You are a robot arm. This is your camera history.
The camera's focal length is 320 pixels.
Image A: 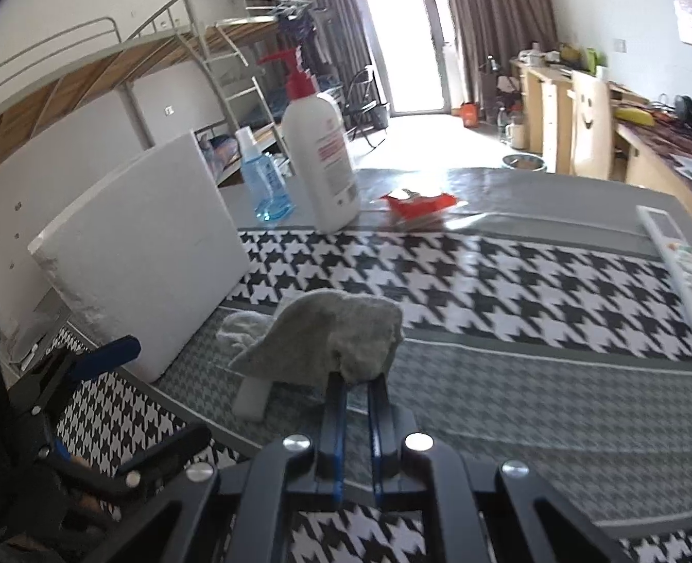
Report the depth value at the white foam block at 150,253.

8.8 inches

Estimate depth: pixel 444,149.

95.1 inches

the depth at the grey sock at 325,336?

5.5 inches

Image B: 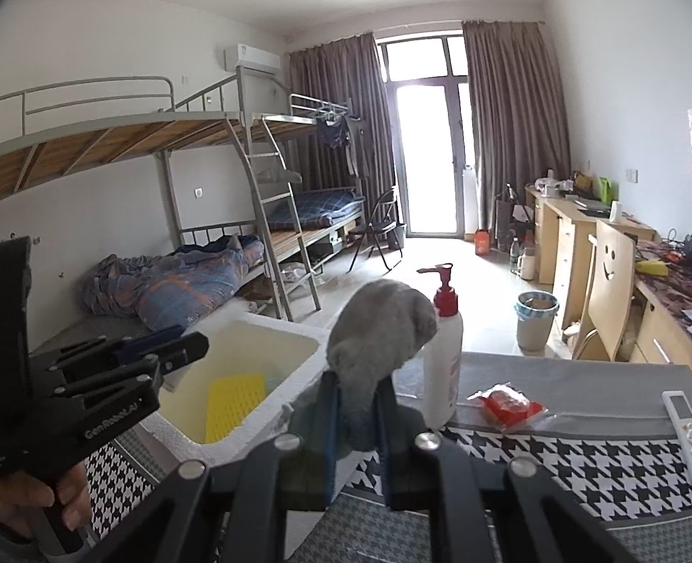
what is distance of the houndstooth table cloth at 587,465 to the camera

9.1 inches

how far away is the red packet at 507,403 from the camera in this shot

13.1 inches

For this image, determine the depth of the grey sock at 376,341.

4.3 inches

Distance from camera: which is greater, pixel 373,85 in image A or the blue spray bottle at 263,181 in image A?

Pixel 373,85 in image A

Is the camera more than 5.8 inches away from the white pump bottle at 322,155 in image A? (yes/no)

Yes

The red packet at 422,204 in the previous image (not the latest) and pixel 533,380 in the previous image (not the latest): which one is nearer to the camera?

Pixel 533,380 in the previous image (not the latest)

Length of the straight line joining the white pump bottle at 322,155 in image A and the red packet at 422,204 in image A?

4.3 inches

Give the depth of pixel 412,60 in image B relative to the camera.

125.0 inches

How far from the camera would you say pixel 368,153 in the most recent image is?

142.8 inches

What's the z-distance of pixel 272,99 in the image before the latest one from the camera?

121.5 inches

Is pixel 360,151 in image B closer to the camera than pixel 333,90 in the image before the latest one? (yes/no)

No

